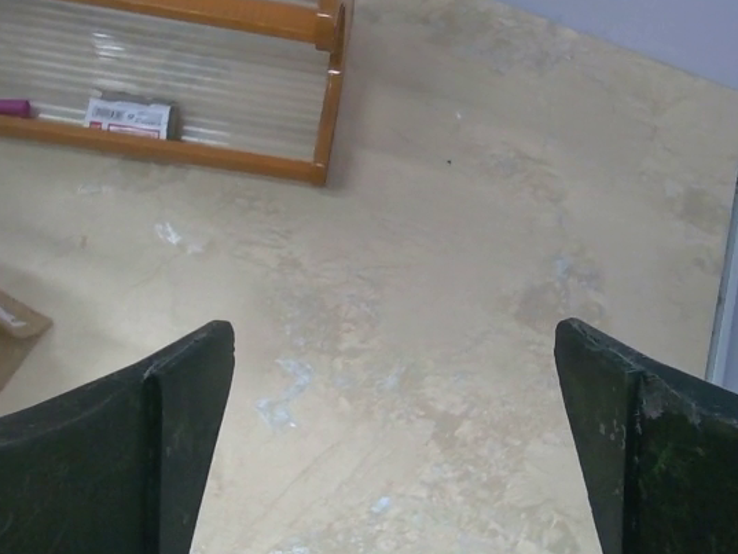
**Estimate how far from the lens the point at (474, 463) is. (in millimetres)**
~439 millimetres

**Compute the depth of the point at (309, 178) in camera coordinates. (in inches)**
~18.3 inches

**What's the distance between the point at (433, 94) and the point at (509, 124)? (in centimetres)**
~7.9 centimetres

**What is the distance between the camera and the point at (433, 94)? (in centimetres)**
~51.6 centimetres

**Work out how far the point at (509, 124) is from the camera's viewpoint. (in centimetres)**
~51.4 centimetres

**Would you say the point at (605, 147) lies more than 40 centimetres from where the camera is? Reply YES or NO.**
YES

